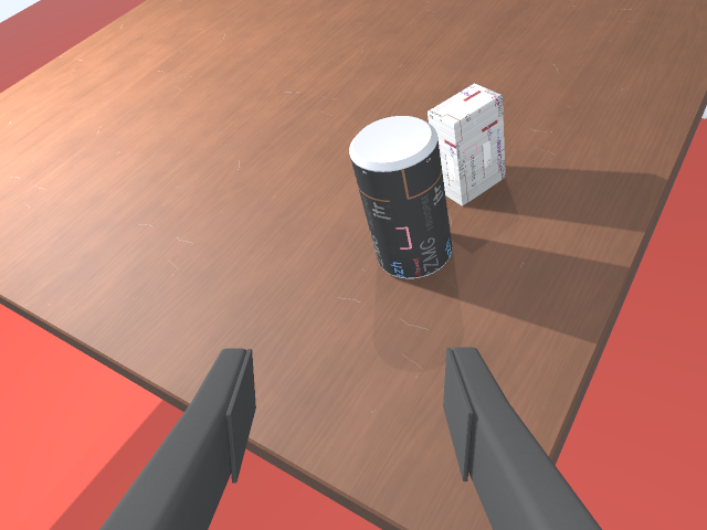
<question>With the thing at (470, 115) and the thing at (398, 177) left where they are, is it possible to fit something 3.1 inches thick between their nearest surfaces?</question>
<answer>no</answer>
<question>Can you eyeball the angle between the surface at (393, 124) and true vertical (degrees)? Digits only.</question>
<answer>90</answer>
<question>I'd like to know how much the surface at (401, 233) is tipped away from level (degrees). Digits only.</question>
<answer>90</answer>
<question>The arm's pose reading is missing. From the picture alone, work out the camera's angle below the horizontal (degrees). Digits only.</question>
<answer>45</answer>
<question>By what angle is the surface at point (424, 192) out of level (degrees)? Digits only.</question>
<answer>90</answer>
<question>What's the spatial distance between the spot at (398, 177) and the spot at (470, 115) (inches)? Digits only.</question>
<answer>4.5</answer>
